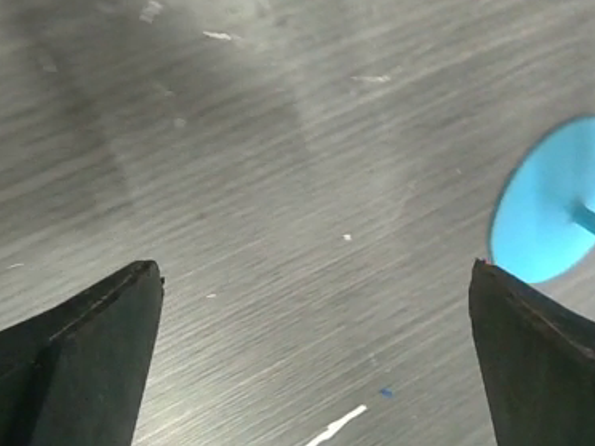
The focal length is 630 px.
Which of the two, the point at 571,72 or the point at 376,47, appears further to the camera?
the point at 571,72

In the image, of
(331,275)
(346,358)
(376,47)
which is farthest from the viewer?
(346,358)

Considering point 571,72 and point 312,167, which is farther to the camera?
point 571,72

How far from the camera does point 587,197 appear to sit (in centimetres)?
25.4

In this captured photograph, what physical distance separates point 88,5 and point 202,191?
57 millimetres

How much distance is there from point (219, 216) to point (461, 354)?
0.143 meters

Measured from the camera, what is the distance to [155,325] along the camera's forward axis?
15.0 centimetres

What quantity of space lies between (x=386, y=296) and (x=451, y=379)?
0.243 ft

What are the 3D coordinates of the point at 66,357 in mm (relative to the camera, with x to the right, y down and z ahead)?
(-36, 21, 99)

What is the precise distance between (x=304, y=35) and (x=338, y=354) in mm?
121

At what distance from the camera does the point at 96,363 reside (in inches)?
4.44

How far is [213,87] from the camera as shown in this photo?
161mm

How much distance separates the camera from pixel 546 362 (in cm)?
10.1

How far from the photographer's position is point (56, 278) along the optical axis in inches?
6.61

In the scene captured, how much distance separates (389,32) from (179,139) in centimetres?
6.6

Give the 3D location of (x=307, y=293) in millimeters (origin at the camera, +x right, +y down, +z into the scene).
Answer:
(4, 23, 213)

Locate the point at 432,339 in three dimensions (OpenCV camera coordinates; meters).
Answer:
(0.056, 0.048, 0.258)

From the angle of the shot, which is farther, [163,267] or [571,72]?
[571,72]

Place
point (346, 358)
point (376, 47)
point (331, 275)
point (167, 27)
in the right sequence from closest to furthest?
1. point (167, 27)
2. point (376, 47)
3. point (331, 275)
4. point (346, 358)

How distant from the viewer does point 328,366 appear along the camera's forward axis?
23.6 cm

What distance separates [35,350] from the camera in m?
0.094

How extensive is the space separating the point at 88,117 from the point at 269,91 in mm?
47

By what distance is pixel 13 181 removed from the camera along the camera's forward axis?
0.150 metres
